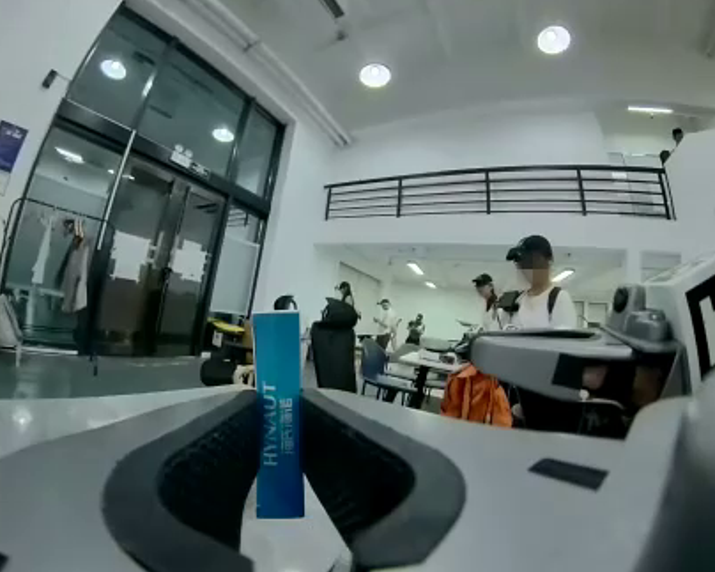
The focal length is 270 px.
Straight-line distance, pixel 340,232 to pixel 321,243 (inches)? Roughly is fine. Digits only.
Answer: 17
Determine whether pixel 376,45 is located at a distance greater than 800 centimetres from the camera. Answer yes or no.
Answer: No.
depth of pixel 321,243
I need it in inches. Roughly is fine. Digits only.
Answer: 201
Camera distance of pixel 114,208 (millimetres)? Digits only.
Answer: 2036
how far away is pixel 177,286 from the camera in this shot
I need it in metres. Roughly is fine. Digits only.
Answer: 2.93
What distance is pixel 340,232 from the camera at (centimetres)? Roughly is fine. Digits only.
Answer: 499
